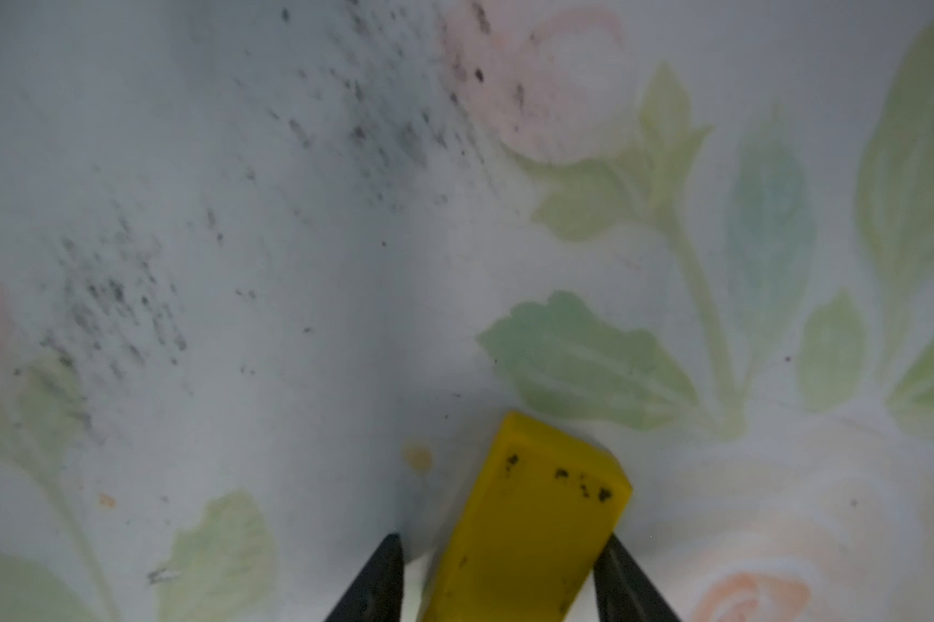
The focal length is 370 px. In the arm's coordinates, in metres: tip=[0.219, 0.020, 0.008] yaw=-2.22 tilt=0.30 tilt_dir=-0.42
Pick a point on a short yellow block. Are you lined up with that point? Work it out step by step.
Short yellow block: pixel (548, 484)
Going straight down, the gripper lands at: (486, 543)
Error right in the picture ≈ 0.014 m
Error up in the picture ≈ 0.023 m
Picture right, in the arm's axes = (cos(yaw), sin(yaw)) = (cos(-2.22), sin(-2.22)) = (-0.605, -0.797)
Picture up, in the arm's axes = (-sin(yaw), cos(yaw)) = (0.797, -0.605)
Move = error right · picture right + error up · picture up = 0.014 · (-0.605, -0.797) + 0.023 · (0.797, -0.605) = (0.010, -0.025) m
Target = tip + move = (0.219, 0.020) + (0.010, -0.025) = (0.229, -0.005) m
Length of the move = √(0.010² + (-0.025)²) = 0.027 m
Lined up (within 0.02 m)? 0.027 ≥ 0.02, so no
